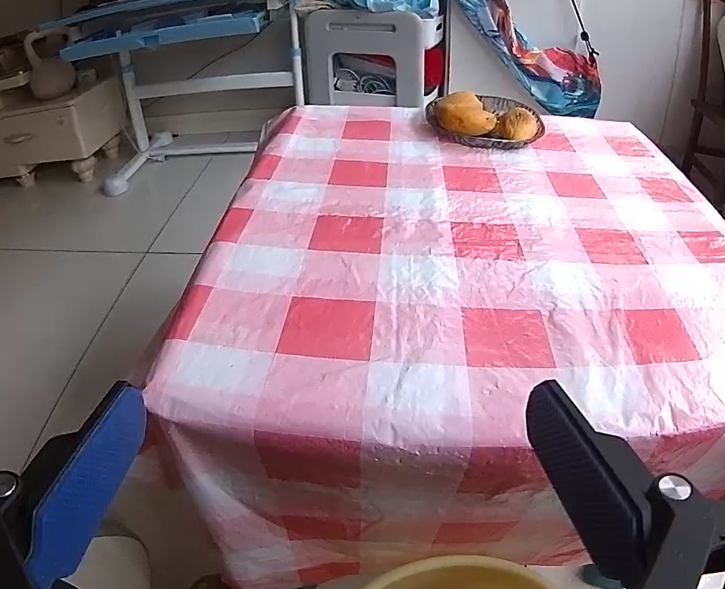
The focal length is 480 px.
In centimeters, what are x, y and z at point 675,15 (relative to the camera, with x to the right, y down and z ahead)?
(102.8, -84.9, 107.5)

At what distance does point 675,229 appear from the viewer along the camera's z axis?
0.38 metres

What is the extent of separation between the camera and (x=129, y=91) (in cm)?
134.3

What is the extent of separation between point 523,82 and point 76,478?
1.43 m

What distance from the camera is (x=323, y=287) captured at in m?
0.33

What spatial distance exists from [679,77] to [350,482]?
1.65m

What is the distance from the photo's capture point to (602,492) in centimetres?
7.6

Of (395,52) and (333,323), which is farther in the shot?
(395,52)

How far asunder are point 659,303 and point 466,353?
16.4 cm

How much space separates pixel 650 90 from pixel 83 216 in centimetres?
185.7

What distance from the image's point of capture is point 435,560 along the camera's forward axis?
334 mm

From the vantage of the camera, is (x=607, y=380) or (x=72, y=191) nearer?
(x=607, y=380)

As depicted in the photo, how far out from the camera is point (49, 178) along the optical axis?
144.7 cm

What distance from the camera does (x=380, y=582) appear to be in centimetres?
32.2

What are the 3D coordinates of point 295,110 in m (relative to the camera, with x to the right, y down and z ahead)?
(-0.086, -0.239, 0.583)

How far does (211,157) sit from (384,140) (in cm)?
114.4

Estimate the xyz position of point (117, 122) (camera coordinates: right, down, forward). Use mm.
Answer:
(-865, -599, 1444)

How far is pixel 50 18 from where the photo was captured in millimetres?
1314

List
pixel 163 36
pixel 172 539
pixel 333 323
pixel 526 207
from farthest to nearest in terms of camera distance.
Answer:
pixel 163 36 → pixel 172 539 → pixel 526 207 → pixel 333 323

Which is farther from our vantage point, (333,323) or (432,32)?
(432,32)

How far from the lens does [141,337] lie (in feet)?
2.88

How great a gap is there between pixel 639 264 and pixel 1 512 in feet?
1.35

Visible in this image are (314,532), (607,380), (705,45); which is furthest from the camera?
(705,45)
